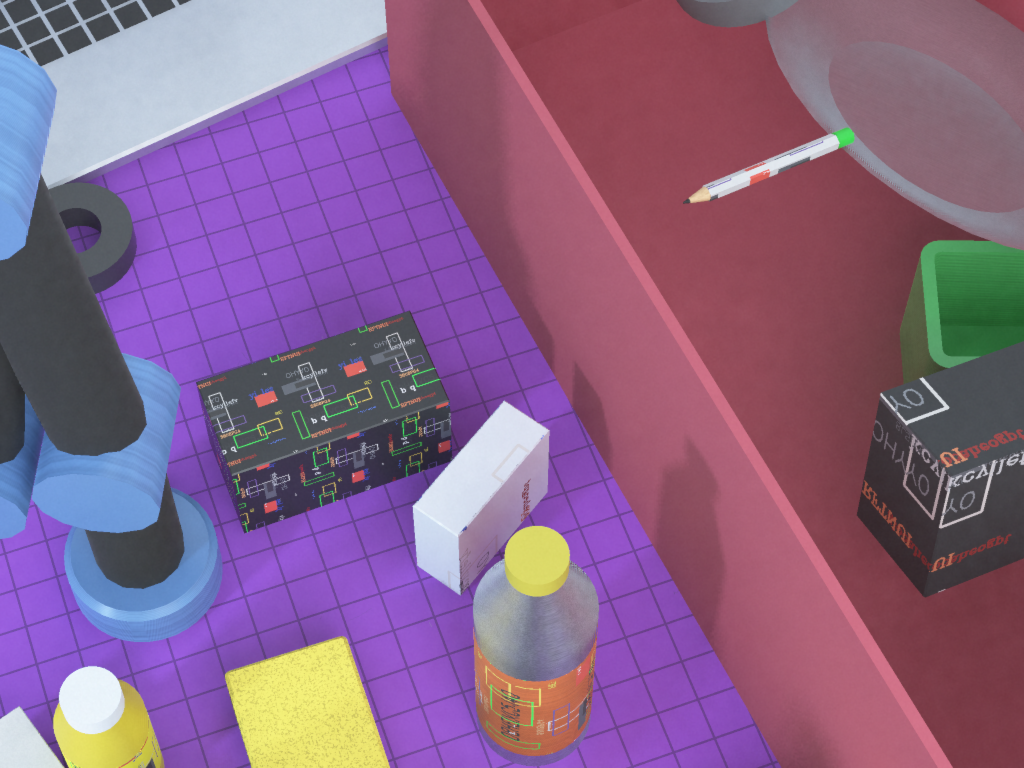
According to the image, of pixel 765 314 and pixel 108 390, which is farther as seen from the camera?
pixel 765 314

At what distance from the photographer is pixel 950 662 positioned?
4.210 ft

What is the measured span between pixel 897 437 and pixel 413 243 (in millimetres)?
358

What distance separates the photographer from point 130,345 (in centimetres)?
138.3

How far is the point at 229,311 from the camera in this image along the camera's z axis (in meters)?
1.395

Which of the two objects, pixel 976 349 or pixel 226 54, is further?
pixel 226 54

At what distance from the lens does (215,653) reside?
1.288 meters

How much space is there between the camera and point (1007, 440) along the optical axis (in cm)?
116.8

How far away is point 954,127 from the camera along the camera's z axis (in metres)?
1.371

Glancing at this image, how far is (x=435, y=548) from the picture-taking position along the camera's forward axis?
1275 mm

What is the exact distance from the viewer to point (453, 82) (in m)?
1.322

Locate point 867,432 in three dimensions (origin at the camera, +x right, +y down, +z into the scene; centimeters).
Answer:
(20.0, 2.7, 135.2)

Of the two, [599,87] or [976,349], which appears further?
[599,87]

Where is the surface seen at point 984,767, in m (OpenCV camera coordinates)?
(0.247, 0.201, 1.254)

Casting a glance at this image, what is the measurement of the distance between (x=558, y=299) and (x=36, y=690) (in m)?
0.349

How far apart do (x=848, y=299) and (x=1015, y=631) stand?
0.223m

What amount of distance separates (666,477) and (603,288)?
0.351 ft
